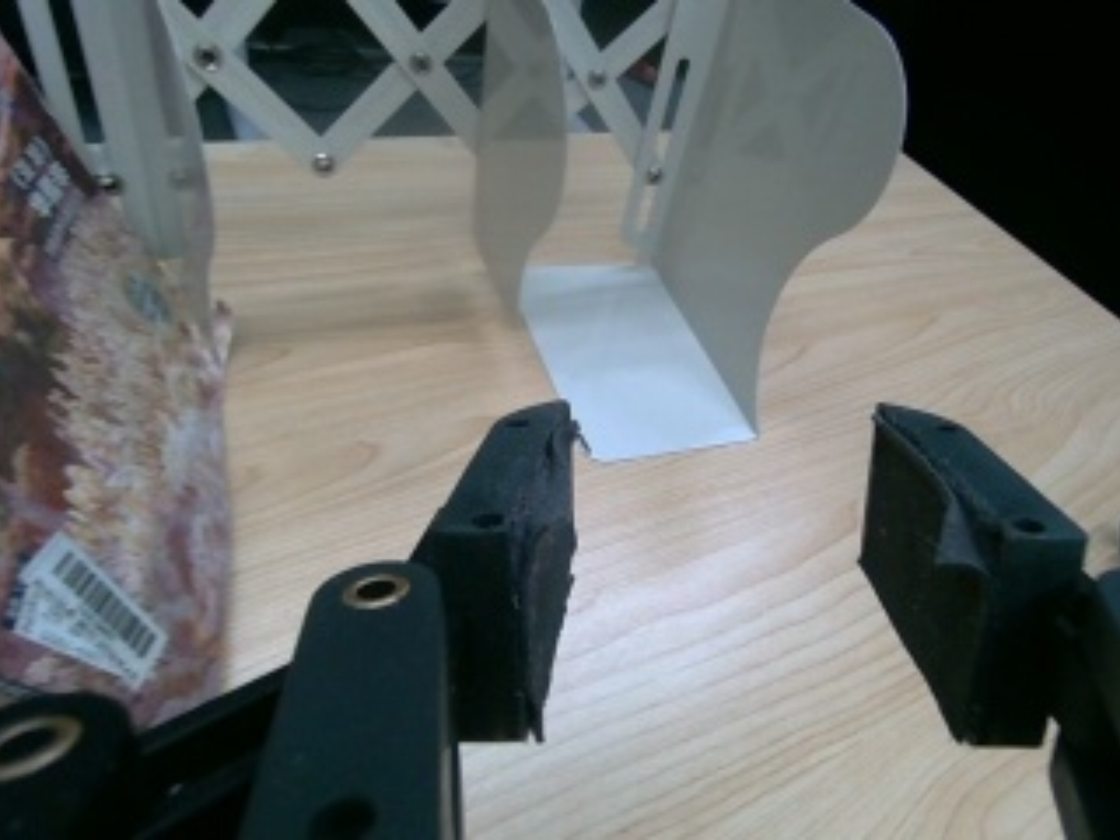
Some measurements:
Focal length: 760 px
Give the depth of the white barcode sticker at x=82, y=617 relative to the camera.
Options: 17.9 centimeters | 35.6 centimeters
17.9 centimeters
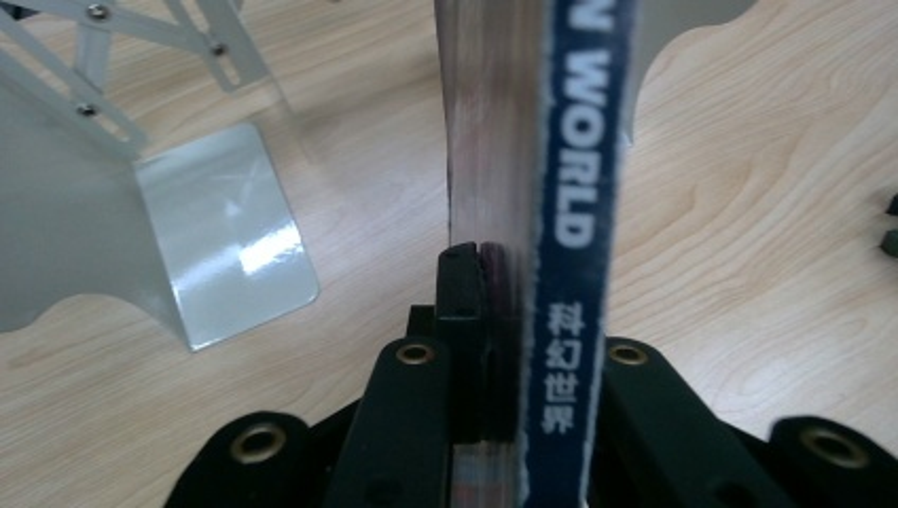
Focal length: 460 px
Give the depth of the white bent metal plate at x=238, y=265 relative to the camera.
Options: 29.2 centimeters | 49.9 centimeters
29.2 centimeters
